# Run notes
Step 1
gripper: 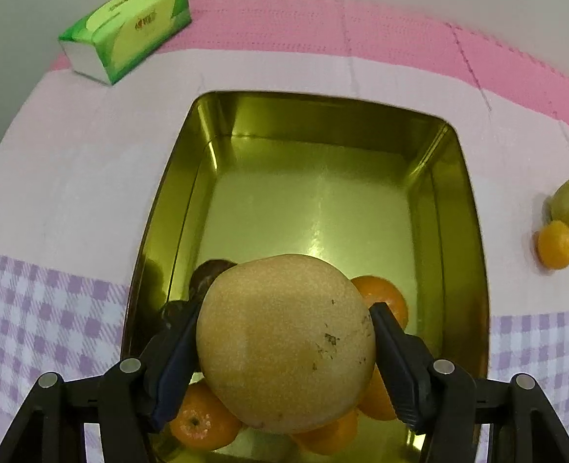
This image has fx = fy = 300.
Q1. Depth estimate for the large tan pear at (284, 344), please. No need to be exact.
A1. 0.08 metres.

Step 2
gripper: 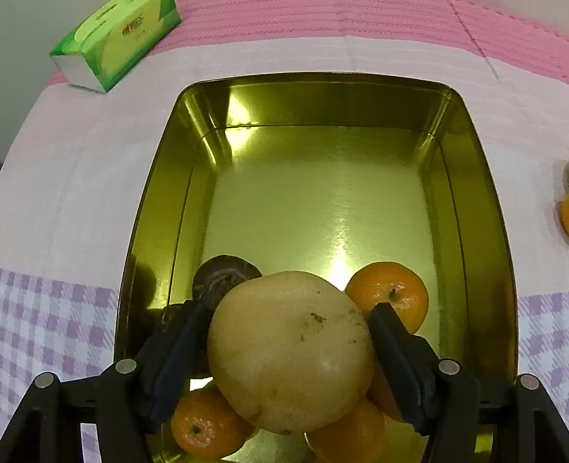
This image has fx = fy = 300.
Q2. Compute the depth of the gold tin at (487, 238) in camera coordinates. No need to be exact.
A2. 0.13 metres.

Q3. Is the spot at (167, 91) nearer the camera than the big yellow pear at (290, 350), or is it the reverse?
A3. The big yellow pear at (290, 350).

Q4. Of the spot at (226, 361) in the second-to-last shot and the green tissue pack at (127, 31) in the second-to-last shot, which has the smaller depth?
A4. The spot at (226, 361) in the second-to-last shot.

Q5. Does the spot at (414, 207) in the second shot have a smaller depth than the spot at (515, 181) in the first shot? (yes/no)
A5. Yes.

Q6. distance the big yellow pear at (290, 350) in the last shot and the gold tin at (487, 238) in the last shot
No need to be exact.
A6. 0.11 metres.

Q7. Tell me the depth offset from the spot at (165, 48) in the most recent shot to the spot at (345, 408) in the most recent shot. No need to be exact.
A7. -0.18 metres.

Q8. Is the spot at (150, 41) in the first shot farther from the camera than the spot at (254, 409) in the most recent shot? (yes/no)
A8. Yes.

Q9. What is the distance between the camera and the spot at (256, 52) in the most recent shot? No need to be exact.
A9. 0.25 metres.

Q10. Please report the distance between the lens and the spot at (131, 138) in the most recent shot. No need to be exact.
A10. 0.22 metres.

